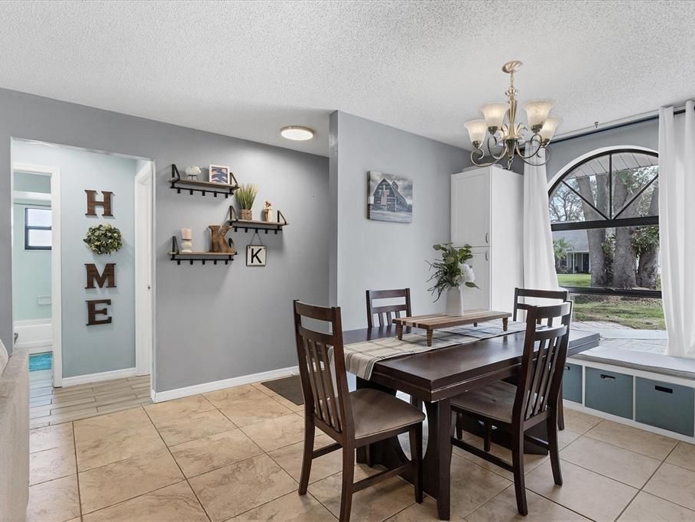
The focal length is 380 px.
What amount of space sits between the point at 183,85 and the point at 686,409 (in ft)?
13.9

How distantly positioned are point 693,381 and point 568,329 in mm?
1446

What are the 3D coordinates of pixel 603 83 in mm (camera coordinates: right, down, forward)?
(1837, -1268, 2668)

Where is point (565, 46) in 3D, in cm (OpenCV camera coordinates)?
(129, -126, 220)

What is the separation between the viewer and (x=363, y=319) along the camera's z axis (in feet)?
11.4

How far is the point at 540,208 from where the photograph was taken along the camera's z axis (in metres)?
3.94

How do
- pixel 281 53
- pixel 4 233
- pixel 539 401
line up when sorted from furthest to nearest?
1. pixel 4 233
2. pixel 281 53
3. pixel 539 401

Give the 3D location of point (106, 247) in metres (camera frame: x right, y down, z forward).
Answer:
(-2.53, -0.14, 4.13)

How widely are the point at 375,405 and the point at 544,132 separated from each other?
1895 mm

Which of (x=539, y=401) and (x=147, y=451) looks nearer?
(x=539, y=401)

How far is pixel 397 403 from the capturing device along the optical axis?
6.69 feet

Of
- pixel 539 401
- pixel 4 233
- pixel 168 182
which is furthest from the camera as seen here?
pixel 168 182

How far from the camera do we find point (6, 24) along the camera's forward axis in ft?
6.90

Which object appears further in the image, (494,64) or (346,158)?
(346,158)

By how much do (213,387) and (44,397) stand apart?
1.51 meters

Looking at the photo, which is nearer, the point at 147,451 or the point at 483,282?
the point at 147,451

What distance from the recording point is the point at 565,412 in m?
3.14

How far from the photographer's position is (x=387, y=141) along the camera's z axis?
3.63 meters

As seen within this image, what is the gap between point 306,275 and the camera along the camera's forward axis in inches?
177

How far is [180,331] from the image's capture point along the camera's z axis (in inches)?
144

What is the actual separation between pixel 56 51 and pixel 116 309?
272 centimetres

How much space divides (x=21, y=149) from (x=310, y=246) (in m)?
2.91

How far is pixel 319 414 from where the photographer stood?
197 cm
